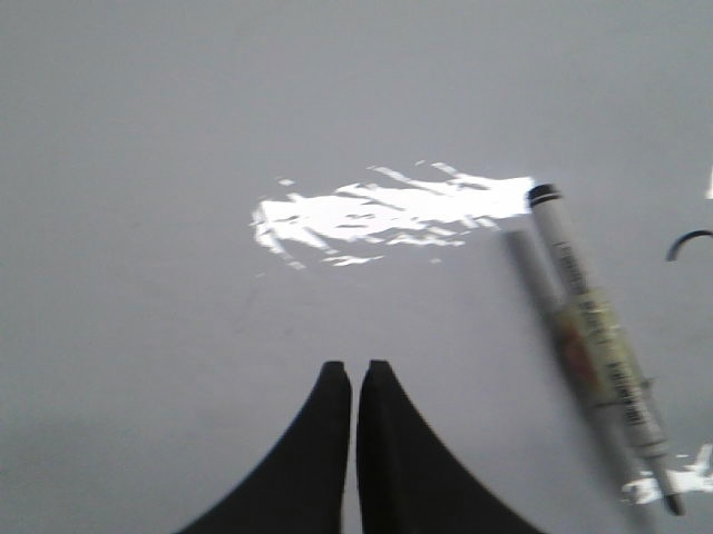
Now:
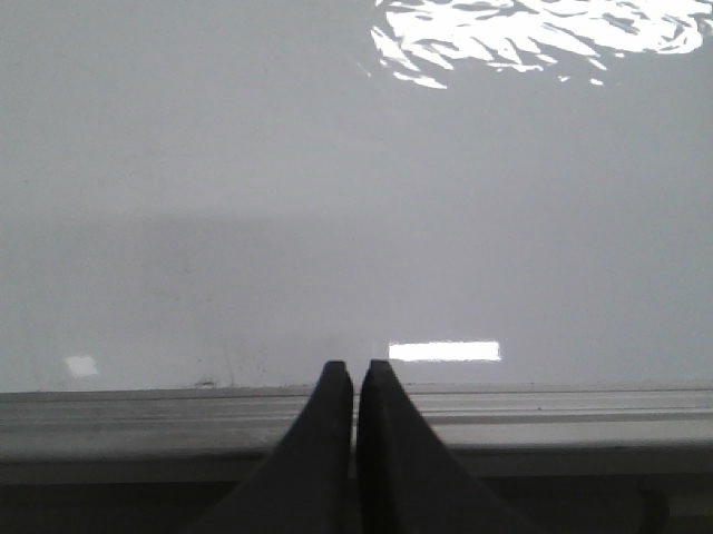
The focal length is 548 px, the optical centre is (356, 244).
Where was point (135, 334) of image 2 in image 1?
out of view
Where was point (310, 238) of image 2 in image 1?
out of view
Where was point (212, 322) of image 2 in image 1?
out of view
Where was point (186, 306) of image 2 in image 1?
out of view
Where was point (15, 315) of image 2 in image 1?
out of view
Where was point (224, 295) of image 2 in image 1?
out of view
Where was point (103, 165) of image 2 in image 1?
out of view
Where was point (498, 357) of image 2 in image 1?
out of view
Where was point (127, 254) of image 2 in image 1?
out of view
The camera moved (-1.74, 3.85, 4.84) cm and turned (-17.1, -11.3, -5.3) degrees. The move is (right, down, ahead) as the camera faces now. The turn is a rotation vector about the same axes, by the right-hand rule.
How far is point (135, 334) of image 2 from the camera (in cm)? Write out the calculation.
Same point in image 1: out of view, so can't triangulate
Estimated depth: about 17.1 cm
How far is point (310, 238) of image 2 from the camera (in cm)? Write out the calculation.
Same point in image 1: out of view, so can't triangulate
Estimated depth: about 17.2 cm
